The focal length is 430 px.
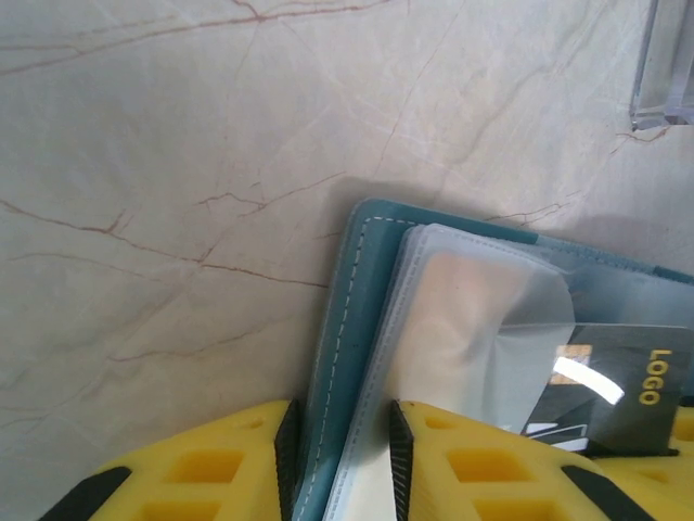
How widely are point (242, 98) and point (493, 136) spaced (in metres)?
0.057

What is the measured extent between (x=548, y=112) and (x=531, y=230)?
0.030 m

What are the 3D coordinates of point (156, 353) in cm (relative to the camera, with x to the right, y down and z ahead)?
(-3.2, 1.6, 7.4)

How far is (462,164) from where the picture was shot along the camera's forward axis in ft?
0.306

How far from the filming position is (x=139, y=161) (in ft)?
0.207

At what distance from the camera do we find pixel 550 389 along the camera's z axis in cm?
10.7

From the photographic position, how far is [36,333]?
0.209 ft

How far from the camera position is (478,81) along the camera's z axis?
0.290 ft

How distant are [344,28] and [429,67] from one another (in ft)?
0.065

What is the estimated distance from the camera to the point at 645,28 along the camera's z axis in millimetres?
108

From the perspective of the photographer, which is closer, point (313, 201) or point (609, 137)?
point (313, 201)

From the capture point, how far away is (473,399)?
10.5 cm

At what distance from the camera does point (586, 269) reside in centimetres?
11.5

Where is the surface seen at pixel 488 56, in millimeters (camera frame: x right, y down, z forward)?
(31, -42, 88)

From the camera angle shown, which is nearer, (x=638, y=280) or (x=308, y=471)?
(x=308, y=471)

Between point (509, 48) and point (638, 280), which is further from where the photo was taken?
point (638, 280)

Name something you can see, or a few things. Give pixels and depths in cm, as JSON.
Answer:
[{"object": "black plastic card", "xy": [624, 407], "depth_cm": 10.8}, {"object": "teal fold-over card holder", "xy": [358, 271], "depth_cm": 8.2}]

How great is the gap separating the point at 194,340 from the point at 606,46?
0.383 feet
